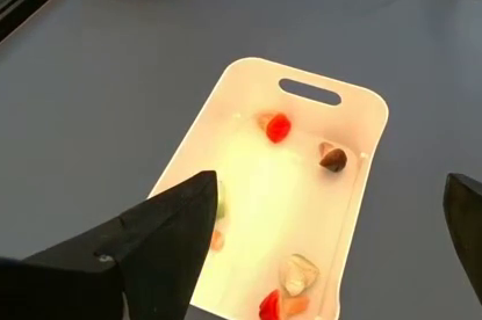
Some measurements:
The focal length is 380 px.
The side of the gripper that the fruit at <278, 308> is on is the left.
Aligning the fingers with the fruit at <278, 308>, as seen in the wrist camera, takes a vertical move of 6.0 inches down.
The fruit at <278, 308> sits 10.3 inches from the camera.
